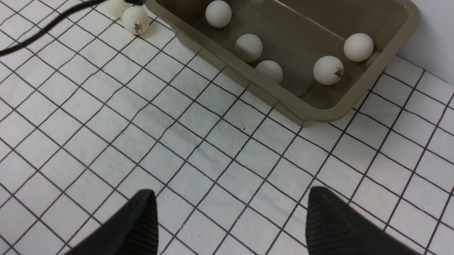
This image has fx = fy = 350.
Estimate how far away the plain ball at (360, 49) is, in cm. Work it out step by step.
Actual size ≈ 3.9 cm
Edge pixels: (348, 37), (368, 57)
Size in pixels = √((368 - 348)² + (57 - 37)²) = 28 px
Depth = focal length × actual size / size in pixels = 350 × 3.9 / 28 = 48.8 cm
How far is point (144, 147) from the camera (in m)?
0.462
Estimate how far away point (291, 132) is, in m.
0.472
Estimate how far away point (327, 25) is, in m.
0.550
